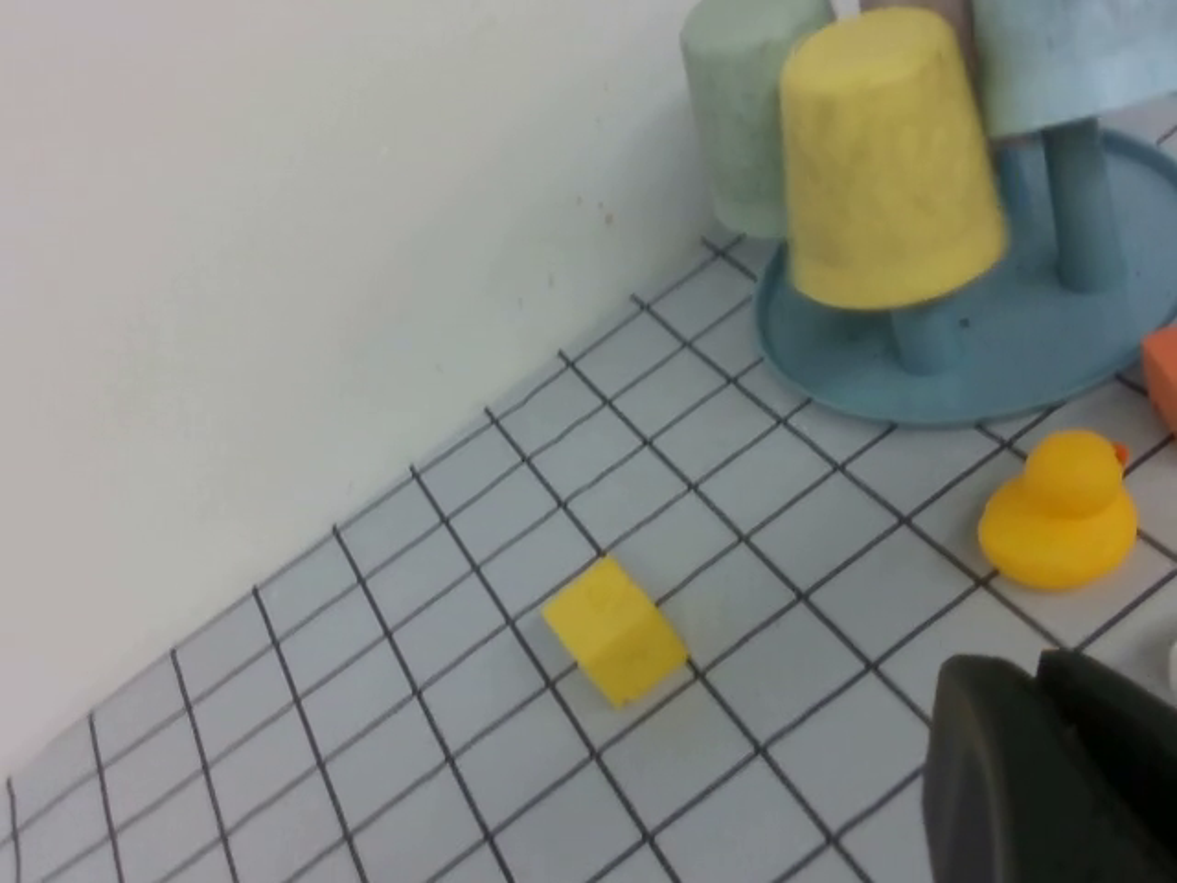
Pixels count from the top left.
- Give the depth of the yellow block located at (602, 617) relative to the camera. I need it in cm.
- It's 39.9 cm away.
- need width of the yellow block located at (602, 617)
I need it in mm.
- I'd estimate 33 mm.
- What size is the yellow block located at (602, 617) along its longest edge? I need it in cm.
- 4.7 cm, roughly.
